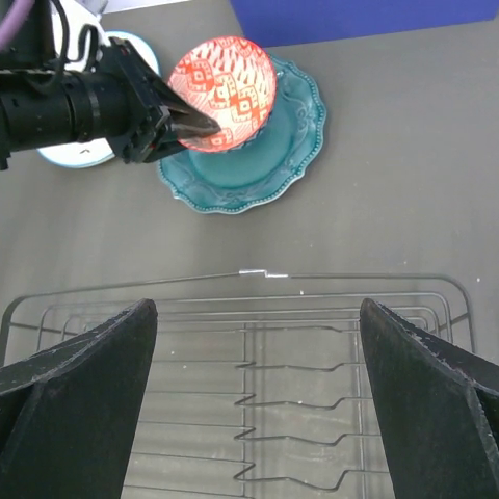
### Relative to the hand, does the teal plate @ (234, 181) fall on the left or right?
Left

### Tell me how far the end effector's fingertips are from the dish rack @ (258, 410). (Unit: millimeters)
290 mm

### gripper pushed 690 mm where it points... still short of the teal plate @ (234, 181)? (yes/no)
No

